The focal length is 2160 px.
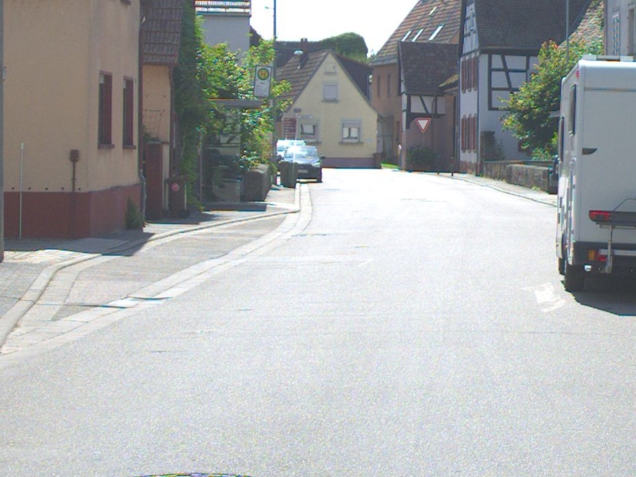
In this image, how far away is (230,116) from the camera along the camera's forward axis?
169 ft

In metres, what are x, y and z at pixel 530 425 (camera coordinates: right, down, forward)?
(1.24, 1.08, 12.55)

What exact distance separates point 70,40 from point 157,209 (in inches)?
230

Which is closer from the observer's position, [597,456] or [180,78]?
[597,456]

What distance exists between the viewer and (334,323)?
2056 centimetres

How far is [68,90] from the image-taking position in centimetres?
3726

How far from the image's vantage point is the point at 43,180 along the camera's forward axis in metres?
37.3

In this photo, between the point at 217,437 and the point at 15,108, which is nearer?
the point at 217,437

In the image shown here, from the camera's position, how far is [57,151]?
3728cm

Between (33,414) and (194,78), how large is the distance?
117 ft

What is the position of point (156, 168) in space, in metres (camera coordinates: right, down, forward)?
(-3.25, -1.39, 43.67)

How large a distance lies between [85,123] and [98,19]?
1805 millimetres

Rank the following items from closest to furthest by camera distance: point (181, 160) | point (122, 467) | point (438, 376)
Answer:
point (122, 467) < point (438, 376) < point (181, 160)

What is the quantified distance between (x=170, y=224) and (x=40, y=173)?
269 inches

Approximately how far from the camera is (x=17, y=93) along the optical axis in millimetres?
30543

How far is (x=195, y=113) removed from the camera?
4941cm

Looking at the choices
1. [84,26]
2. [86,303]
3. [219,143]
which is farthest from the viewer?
[219,143]

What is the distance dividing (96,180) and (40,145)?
3.73 feet

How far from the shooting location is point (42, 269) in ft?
95.5

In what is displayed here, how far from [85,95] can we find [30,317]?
15927 mm

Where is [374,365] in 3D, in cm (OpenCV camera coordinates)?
(43, 95, 1634)

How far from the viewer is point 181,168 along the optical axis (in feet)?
157

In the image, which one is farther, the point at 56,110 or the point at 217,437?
the point at 56,110
